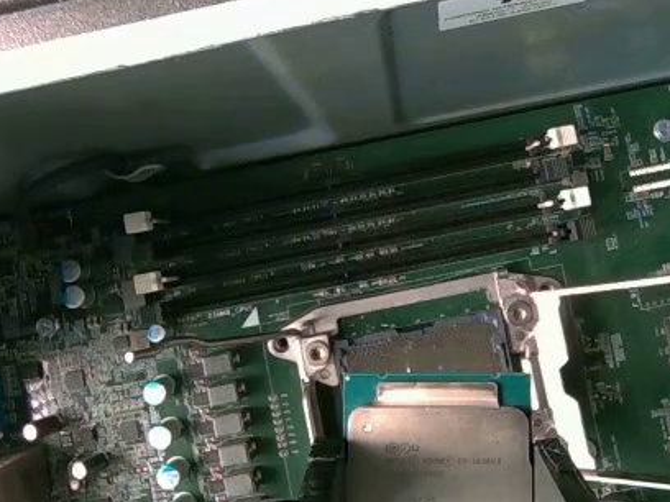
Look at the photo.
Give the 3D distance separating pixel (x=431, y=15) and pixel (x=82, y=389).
18.8 cm
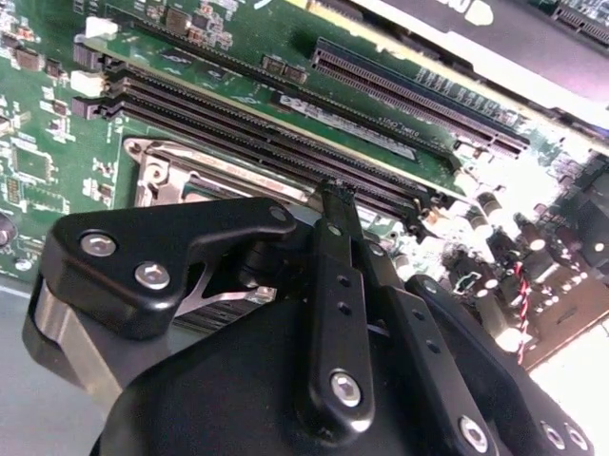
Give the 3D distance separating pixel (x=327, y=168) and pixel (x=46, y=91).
12.1 cm
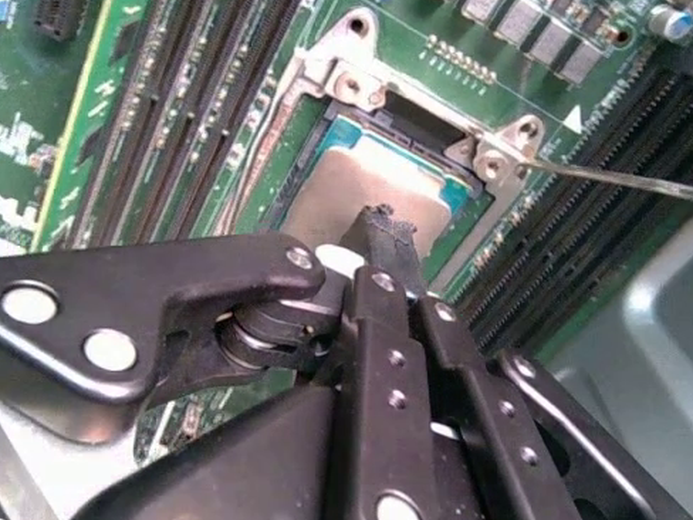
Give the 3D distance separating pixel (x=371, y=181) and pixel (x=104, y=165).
7.6 cm
